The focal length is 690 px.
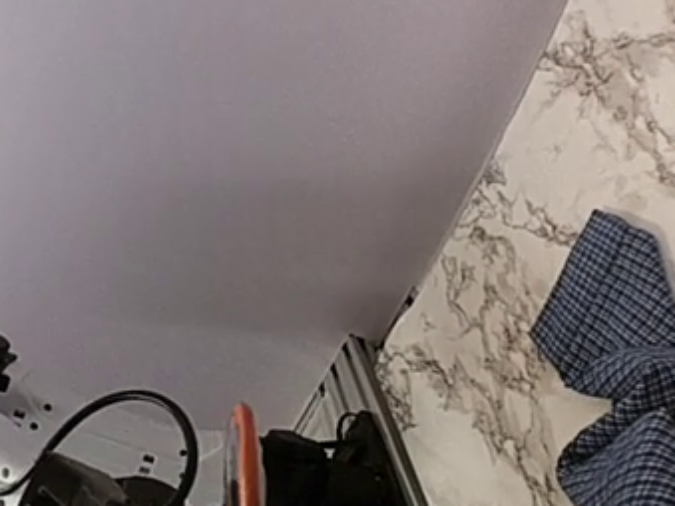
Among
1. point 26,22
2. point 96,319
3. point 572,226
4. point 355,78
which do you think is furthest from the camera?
point 96,319

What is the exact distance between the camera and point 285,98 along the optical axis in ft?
2.091

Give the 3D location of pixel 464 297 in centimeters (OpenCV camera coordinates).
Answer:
(11.1, 3.9, 59.0)

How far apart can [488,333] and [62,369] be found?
469 millimetres

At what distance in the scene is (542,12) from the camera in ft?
2.140

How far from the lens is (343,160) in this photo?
67.6cm

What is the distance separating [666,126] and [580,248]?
101 millimetres

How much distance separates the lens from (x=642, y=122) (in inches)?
17.57

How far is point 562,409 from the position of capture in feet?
1.420

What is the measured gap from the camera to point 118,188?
642 millimetres

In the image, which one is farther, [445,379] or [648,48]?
[445,379]

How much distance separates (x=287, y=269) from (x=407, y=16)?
0.284 metres

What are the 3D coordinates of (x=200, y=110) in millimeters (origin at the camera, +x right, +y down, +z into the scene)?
(-128, -133, 625)

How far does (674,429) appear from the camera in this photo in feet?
0.880

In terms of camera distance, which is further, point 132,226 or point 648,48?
point 132,226

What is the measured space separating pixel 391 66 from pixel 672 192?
322mm

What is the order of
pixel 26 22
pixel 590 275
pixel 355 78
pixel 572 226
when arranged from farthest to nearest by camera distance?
pixel 355 78 → pixel 26 22 → pixel 572 226 → pixel 590 275

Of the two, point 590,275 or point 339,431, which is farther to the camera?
point 339,431

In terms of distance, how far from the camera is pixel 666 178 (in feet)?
1.354

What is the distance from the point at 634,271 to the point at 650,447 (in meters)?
0.162

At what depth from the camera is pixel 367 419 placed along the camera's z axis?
0.648 metres

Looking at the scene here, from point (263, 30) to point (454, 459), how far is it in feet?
1.332

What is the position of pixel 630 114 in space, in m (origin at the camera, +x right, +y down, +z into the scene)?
(0.213, -0.095, 0.461)
